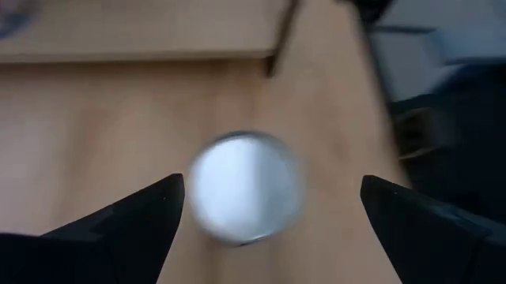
lateral gap from the jaws to the round shiny-topped can ... 17 mm left
forward reach from fingertips to the round shiny-topped can ... 35 mm
